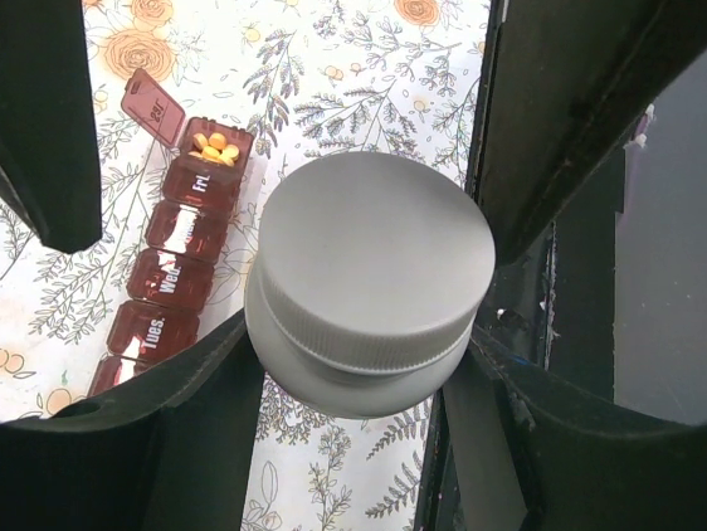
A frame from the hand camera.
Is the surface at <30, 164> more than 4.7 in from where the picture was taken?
No
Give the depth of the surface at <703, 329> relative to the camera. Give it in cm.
38.0 cm
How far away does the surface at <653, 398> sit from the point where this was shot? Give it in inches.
13.6 in
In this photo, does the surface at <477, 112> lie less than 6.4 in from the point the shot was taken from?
No
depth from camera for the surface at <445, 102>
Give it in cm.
37.4 cm
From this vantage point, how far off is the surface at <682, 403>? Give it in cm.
35.2 cm
